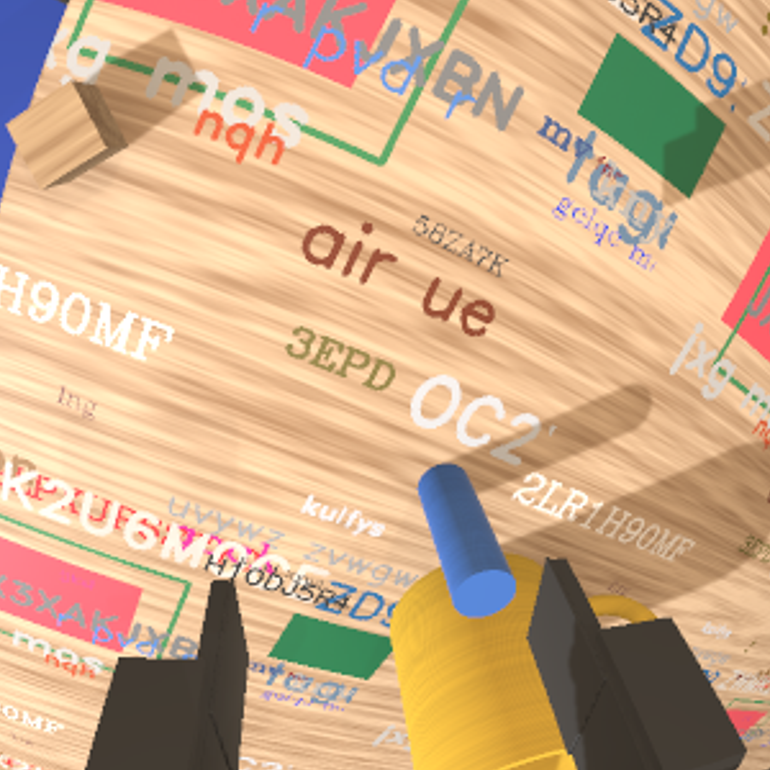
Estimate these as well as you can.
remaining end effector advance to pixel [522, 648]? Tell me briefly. Still 6.7 centimeters.
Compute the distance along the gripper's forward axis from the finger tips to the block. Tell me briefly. That'd be 9.1 centimeters.
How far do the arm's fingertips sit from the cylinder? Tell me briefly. I estimate 9.3 centimeters.
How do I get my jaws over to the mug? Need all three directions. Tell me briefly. Head 4.7 centimeters right, 9.8 centimeters down and 4.3 centimeters forward.
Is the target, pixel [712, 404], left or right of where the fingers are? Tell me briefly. Right.
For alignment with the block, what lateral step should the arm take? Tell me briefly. Close to 8.4 centimeters left.
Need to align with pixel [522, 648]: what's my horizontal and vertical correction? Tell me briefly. Shift it 6.5 centimeters right and 9.2 centimeters down.
